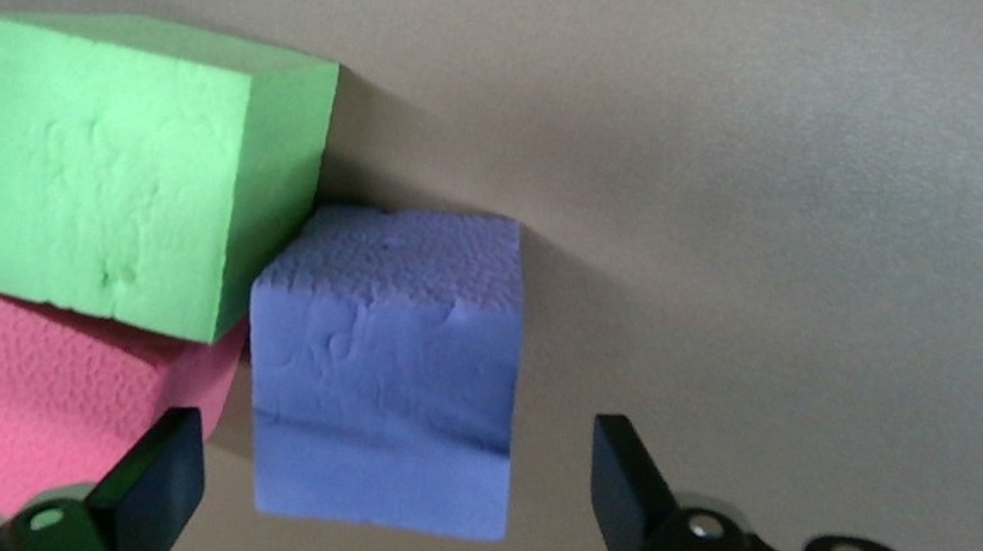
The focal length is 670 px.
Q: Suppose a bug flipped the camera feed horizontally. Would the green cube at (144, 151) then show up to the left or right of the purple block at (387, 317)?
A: right
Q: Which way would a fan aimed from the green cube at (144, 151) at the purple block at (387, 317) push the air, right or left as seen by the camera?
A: right
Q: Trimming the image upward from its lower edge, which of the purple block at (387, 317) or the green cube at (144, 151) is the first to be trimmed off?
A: the purple block
